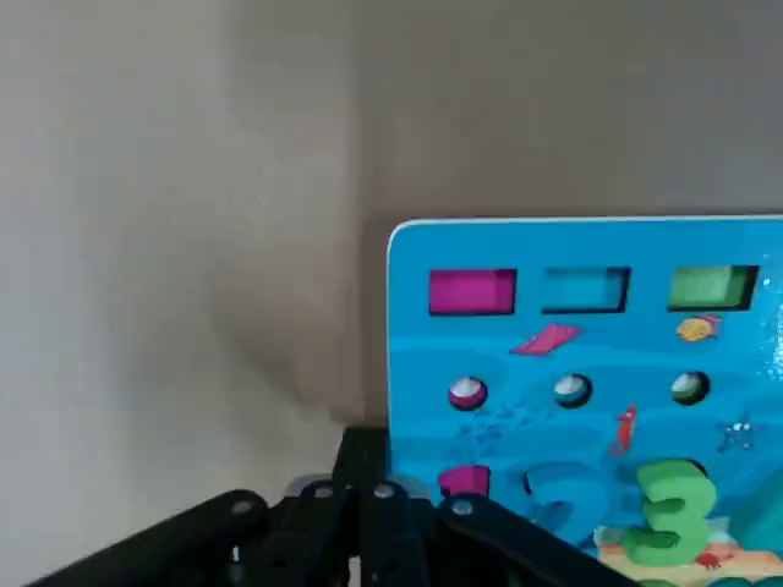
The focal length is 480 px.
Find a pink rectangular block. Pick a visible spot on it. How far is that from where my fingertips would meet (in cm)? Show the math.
Where the fingertips would meet: at (368, 454), depth ≈ 15.6 cm
Pink rectangular block: at (471, 290), depth ≈ 13.9 cm
Forward = object depth - fingertip depth = 13.9 - 15.6 = -1.7 cm
Right of the fingertips ≈ 3.1 cm
Down from the fingertips ≈ -5.4 cm
Distance = √(forward² + right² + down²) = √((-1.7)² + 3.1² + (-5.4)²) = 6.5 cm
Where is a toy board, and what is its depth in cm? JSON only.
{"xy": [585, 366], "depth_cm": 14.7}
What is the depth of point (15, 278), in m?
0.138
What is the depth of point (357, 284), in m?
0.140
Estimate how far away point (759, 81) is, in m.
0.125
